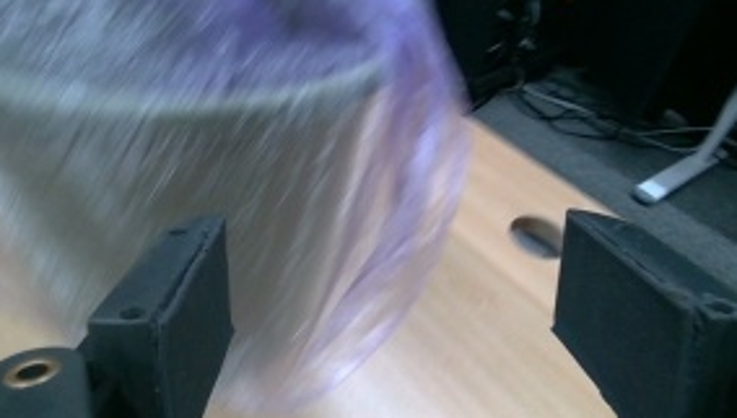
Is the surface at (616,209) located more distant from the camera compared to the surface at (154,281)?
yes
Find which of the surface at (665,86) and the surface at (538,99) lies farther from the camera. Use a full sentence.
Ranking the surface at (665,86) and the surface at (538,99) by depth, the farther comes out as the surface at (538,99).
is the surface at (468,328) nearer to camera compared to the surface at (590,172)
yes
